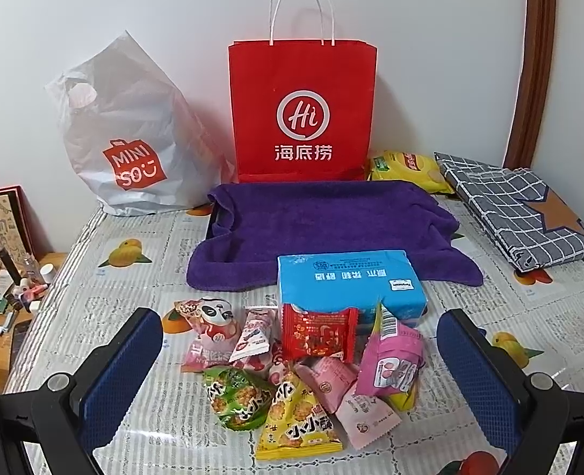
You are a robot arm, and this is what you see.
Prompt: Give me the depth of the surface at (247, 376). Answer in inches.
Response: 10.5 inches.

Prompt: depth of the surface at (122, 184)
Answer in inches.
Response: 19.5 inches.

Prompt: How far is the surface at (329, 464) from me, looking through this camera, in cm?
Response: 23.8 centimeters.

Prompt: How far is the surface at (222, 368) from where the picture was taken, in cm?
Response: 26.6 centimeters.

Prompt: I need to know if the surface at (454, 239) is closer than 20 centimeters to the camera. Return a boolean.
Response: False

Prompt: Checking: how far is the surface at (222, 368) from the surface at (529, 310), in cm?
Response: 39.4 centimeters.

